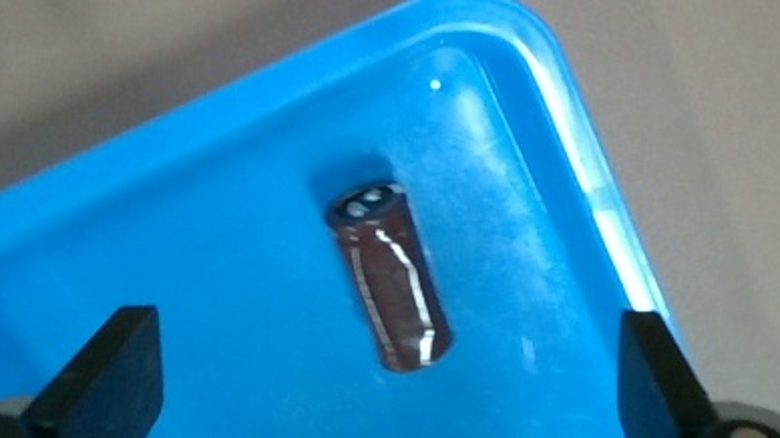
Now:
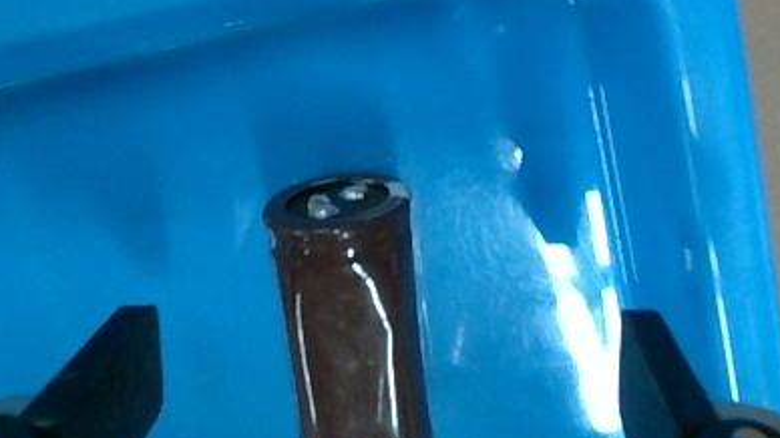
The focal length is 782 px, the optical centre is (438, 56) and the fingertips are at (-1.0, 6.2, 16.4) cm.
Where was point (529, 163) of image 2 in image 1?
[471, 155]
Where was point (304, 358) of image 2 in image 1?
[367, 295]
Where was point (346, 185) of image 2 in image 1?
[367, 192]
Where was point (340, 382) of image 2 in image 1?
[390, 303]
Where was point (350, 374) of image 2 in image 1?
[395, 298]
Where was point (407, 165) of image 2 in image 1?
[398, 171]
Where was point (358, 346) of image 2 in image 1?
[397, 282]
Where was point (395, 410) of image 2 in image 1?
[425, 313]
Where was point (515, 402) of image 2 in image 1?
[495, 294]
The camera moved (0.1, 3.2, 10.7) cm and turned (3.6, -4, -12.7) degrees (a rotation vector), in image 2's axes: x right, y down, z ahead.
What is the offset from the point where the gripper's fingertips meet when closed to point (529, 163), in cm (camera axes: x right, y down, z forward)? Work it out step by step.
Same point in image 1: (471, 155)
Lens distortion: too large to triangulate
Depth by eye ≈ 17.2 cm
Right of the camera = (x - centre x) * depth / focal length = (529 - 438) * 17.2 / 782 = 2.0 cm
Down from the camera = (y - centre y) * depth / focal length = (163 - 56) * 17.2 / 782 = 2.4 cm
From the fingertips = (right, down, depth) - fingertips = (2.0, 2.4, 17.2) - (-1.0, 6.2, 16.4) = (3.0, -3.8, 0.8) cm
Is that point where the fingertips would close? no
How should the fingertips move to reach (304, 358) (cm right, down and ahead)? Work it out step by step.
Same point in image 1: (367, 295)
Lens distortion: small
With the camera's turn undone = (367, 295) rotated by (-3.6, 4, 12.7) degrees = (364, 332)
Shift in x = 364 - 304 = 60 px
Pixels from centre = 364 - 438 = -74 px
Depth = (focal length * move right - pixels from centre * move ahead) / shift = (782 * 0.1 - (-74) * 10.7) / 60 = (78.2 - (-791.8)) / 60 = 870 / 60 = 14.5 cm
Right of the camera = (x - centre x) * depth / focal length = (304 - 438) * 14.5 / 782 = -2.5 cm
Down from the camera = (y - centre y) * depth / focal length = (358 - 56) * 14.5 / 782 = 5.6 cm
From the fingertips = (right, down, depth) - fingertips = (-2.5, 5.6, 14.5) - (-1.0, 6.2, 16.4) = (-1.5, -0.6, -1.9) cm
Is that point where the fingertips would close? yes
